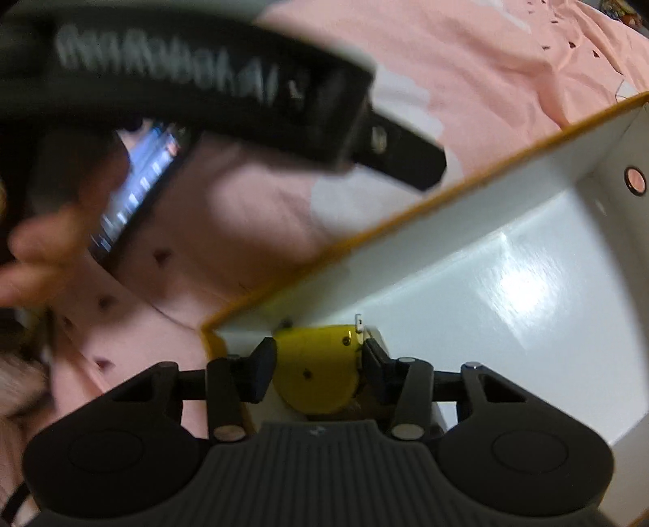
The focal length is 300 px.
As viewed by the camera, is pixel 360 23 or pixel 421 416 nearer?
pixel 421 416

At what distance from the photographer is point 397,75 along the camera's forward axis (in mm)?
189

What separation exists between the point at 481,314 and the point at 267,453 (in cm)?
21.0

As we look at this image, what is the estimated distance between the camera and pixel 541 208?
206 millimetres

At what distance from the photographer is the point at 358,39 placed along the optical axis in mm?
194

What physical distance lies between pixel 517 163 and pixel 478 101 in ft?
0.370

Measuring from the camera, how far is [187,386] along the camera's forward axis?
0.281 ft

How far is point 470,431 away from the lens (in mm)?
53

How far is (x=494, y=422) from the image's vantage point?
5.4 cm

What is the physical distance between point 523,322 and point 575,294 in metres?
0.057

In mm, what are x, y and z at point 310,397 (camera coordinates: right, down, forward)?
(-5, 72, 167)

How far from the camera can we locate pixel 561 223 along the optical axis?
19.7 cm

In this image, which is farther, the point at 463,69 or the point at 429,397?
the point at 463,69

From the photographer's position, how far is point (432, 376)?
84 millimetres

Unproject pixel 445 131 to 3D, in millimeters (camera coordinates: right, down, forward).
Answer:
(89, -99, 185)

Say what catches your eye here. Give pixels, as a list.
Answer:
- yellow tape measure (316, 372)

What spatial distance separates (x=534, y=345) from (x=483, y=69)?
0.234 metres

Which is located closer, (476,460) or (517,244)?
(476,460)
